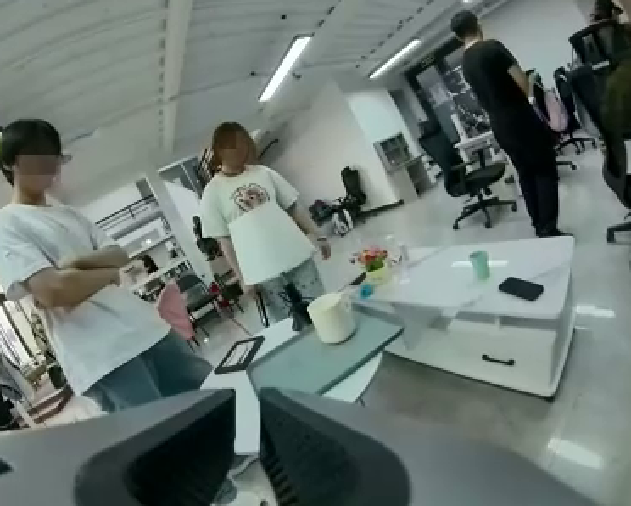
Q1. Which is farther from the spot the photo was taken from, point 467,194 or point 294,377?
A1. Point 467,194

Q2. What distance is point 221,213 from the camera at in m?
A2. 1.19 metres

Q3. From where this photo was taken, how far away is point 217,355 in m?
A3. 2.29 metres

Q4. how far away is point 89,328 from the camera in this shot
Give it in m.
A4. 0.47 metres

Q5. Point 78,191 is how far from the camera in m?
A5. 2.74 metres

